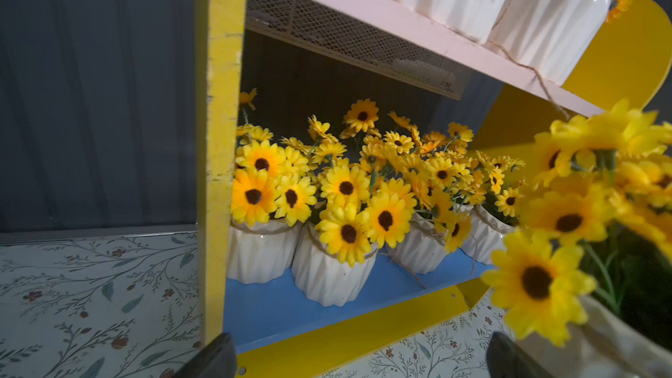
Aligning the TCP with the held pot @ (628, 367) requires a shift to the right.
